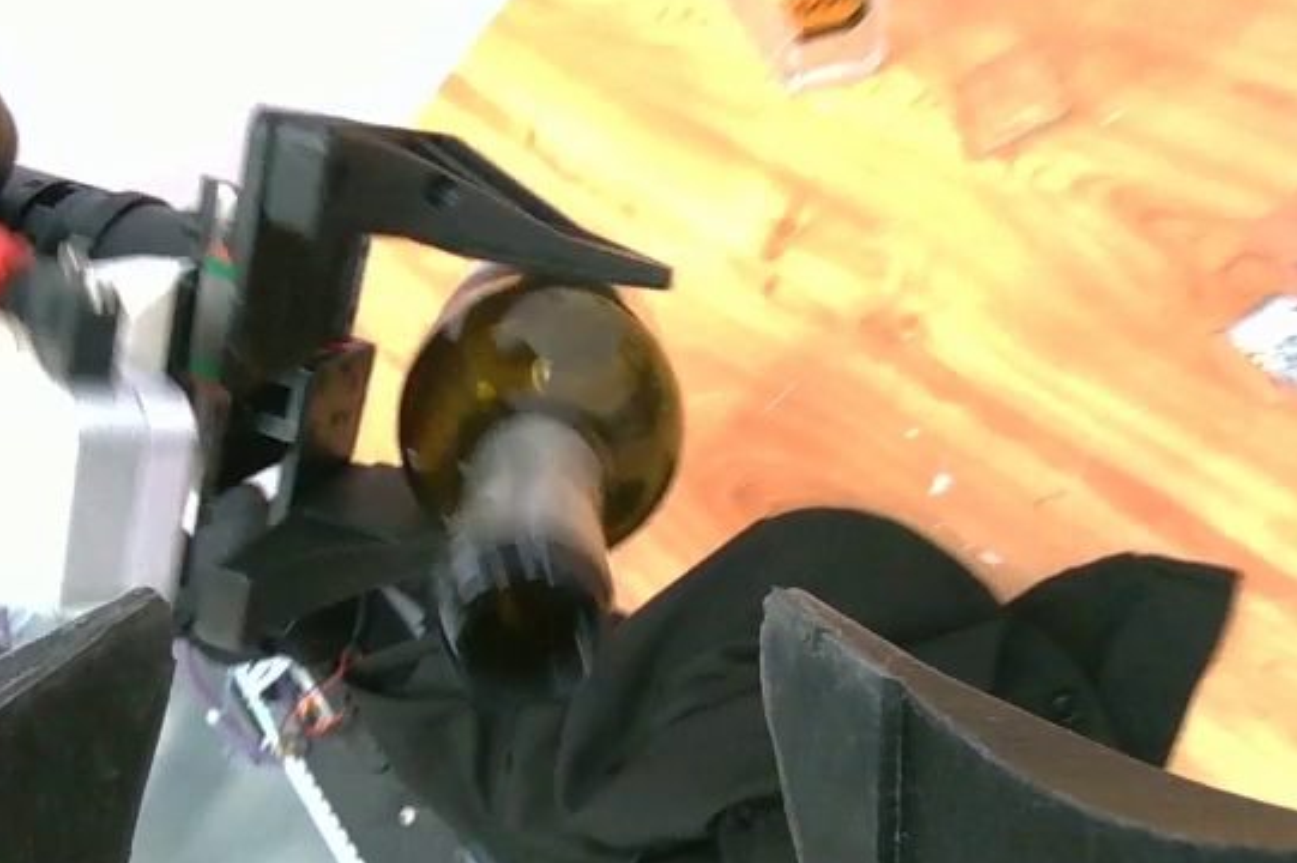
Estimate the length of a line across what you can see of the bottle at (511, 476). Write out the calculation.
Actual span ≈ 6.5 cm
Opposite edges: (399, 428), (634, 530)
Span in pixels = √((634 - 399)² + (530 - 428)²) = 256 px
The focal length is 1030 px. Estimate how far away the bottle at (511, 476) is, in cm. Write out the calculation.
Distance = focal length · actual span / span in pixels = 1030 · 6.5 / 256 = 26.2 cm
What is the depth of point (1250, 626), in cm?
38.9
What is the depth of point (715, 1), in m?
0.639
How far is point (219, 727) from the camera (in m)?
0.665
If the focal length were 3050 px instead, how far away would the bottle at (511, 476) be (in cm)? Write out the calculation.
Distance = focal length · actual span / span in pixels = 3050 · 6.5 / 256 = 77.4 cm
